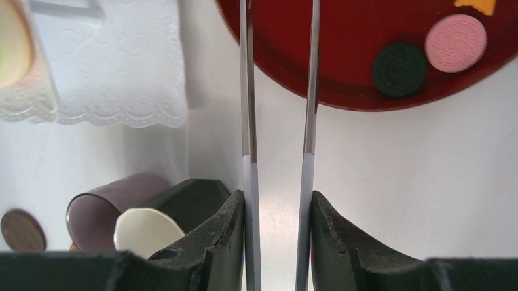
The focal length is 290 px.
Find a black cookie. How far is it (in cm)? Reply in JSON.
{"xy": [398, 68], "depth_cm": 25.2}
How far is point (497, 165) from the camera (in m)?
0.265
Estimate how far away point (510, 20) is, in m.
0.229
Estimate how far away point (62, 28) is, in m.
0.347
